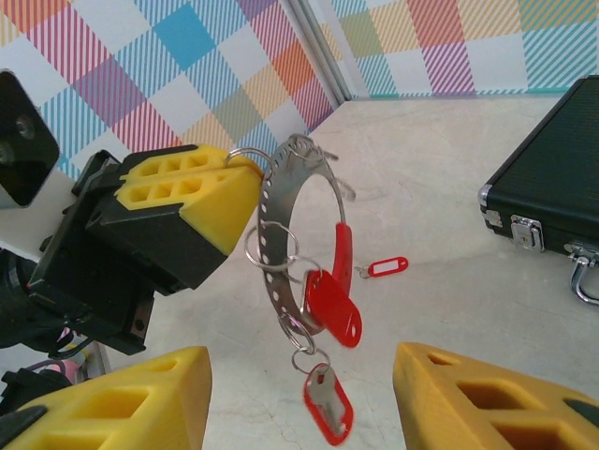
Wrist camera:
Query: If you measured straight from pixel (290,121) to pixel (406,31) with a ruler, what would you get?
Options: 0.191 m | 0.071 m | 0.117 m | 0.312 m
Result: 0.312 m
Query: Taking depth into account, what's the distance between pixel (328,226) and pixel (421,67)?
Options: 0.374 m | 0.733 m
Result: 0.374 m
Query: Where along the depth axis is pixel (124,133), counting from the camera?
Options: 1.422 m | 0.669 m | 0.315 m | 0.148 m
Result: 0.669 m
